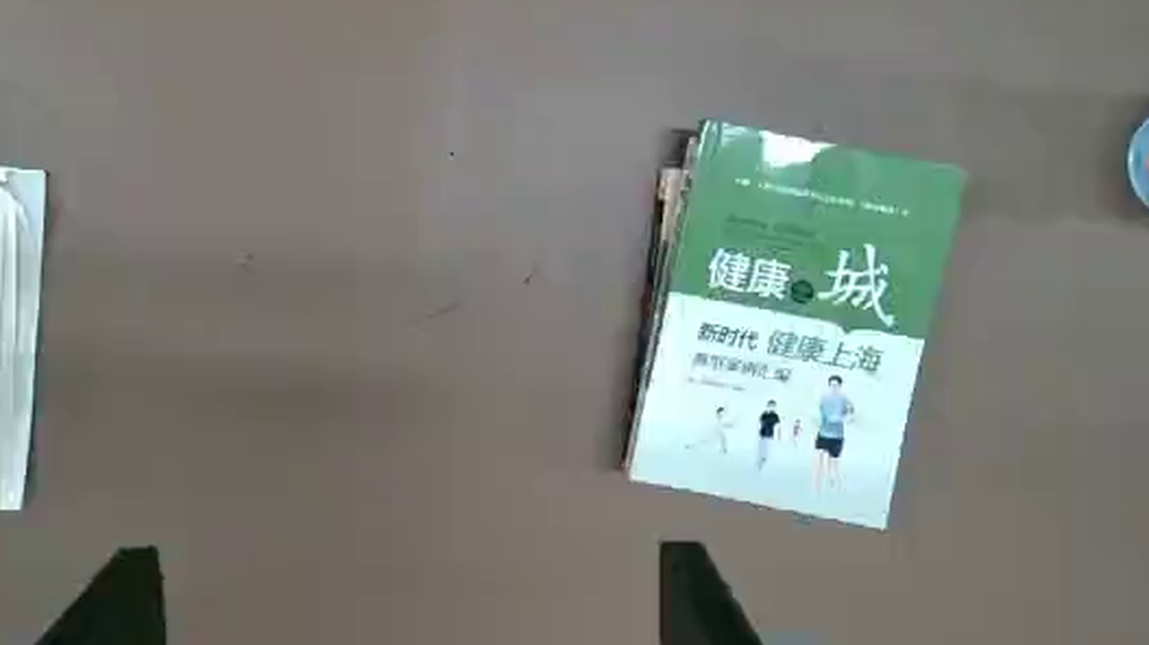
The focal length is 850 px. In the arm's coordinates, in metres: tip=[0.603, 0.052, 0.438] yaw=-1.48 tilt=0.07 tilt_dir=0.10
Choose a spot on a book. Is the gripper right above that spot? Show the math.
Book: at (799, 258)
Going straight down, the gripper lands at: (455, 301)
Offset right in the picture ≈ 0.222 m
Offset up in the picture ≈ 0.031 m
Picture right, in the arm's axes = (cos(yaw), sin(yaw)) = (cos(-1.48), sin(-1.48)) = (0.091, -0.996)
Picture up, in the arm's axes = (-sin(yaw), cos(yaw)) = (0.996, 0.091)
Move = offset right × picture right + offset up × picture up = 0.222 × (0.091, -0.996) + 0.031 × (0.996, 0.091) = (0.051, -0.218) m
Goal = tip + move = (0.603, 0.052) + (0.051, -0.218) = (0.654, -0.166) m
Distance to move = √(0.051² + (-0.218)²) = 0.224 m
Lined up (within 0.02 m)? 0.224 ≥ 0.02, so no
